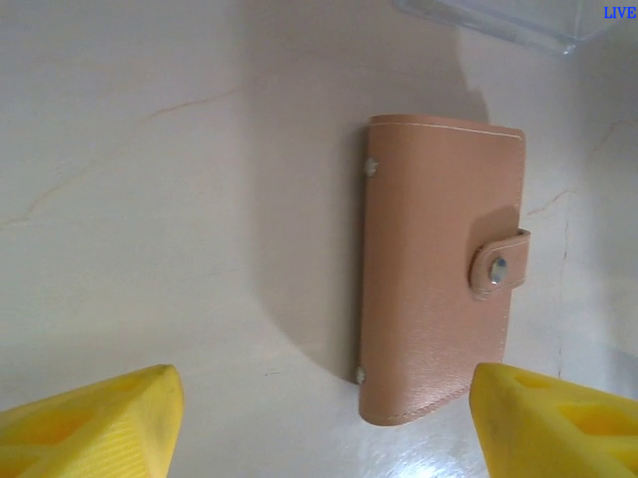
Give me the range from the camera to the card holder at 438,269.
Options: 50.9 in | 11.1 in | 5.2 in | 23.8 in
5.2 in

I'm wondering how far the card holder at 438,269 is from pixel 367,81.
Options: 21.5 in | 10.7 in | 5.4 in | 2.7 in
2.7 in

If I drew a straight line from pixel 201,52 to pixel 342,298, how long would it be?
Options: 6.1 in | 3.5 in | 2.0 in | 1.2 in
3.5 in

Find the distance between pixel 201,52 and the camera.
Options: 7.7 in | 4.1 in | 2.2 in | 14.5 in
4.1 in

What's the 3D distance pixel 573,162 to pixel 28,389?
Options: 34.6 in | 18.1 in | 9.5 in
9.5 in

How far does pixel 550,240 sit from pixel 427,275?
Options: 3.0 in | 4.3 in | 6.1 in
4.3 in

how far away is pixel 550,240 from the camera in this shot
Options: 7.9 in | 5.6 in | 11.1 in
7.9 in

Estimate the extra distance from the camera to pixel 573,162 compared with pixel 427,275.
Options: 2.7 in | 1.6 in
2.7 in

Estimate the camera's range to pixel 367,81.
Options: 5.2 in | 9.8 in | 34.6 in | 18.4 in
5.2 in

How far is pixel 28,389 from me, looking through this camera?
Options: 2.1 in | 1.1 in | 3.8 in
3.8 in

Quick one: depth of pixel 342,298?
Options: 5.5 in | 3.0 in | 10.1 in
5.5 in

